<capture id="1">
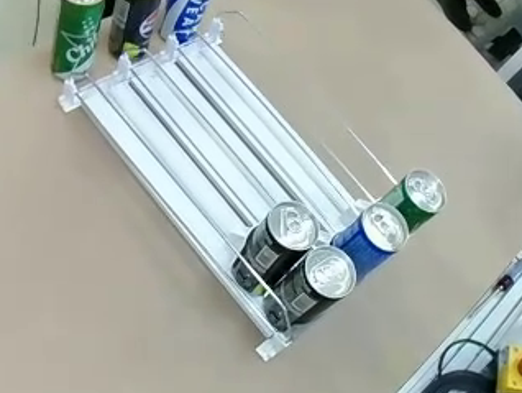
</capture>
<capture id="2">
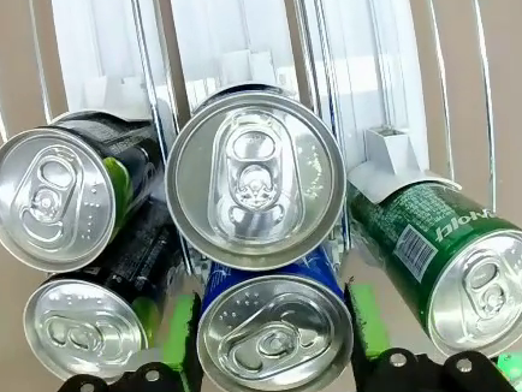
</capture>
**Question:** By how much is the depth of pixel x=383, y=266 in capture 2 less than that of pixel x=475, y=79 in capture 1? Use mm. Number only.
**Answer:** 799

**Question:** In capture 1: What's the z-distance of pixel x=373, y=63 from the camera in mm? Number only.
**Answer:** 901

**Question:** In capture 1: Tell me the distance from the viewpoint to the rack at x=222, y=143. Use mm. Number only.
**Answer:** 717

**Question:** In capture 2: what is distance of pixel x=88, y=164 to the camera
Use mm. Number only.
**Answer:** 137

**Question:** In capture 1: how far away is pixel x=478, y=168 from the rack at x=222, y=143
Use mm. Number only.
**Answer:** 413

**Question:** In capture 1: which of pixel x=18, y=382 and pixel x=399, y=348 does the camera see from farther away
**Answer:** pixel x=399, y=348

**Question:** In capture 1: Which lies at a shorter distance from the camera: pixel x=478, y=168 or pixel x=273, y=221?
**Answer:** pixel x=273, y=221

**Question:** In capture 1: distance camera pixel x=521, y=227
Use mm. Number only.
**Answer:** 853

